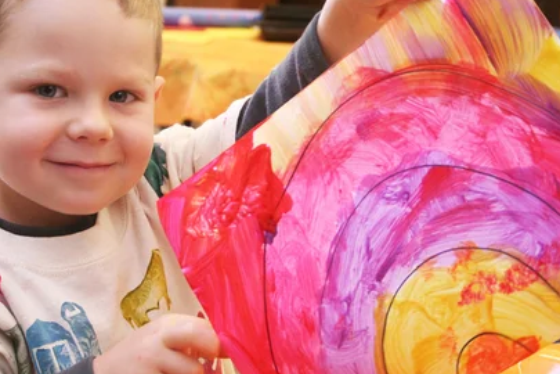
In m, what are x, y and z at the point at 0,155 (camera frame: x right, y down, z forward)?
(-0.19, -0.02, 0.71)

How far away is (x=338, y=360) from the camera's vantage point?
0.55 meters

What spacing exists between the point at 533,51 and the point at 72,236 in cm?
35

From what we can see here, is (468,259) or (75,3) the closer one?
(468,259)

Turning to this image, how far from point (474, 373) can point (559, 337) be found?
0.05 metres

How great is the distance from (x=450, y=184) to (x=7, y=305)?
0.31 metres

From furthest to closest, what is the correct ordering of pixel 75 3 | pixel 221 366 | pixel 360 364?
pixel 221 366 → pixel 75 3 → pixel 360 364

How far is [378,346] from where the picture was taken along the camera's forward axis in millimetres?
558

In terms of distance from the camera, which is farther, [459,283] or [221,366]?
[221,366]

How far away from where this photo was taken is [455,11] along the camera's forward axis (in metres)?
0.61

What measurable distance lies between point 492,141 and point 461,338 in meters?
0.11

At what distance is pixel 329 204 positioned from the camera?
1.91 feet

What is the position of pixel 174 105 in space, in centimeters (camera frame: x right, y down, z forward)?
(-21, -16, 216)

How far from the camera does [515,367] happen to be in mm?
741

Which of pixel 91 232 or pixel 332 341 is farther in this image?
pixel 91 232

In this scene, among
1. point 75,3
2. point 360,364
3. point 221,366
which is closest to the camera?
point 360,364

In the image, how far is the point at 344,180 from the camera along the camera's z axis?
23.1 inches

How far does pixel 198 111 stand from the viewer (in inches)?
83.3

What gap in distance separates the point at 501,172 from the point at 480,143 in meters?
0.02

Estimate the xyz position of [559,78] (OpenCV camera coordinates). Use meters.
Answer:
(0.15, -0.06, 0.59)

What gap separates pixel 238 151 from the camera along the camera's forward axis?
609 millimetres

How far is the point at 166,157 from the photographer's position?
0.91 meters
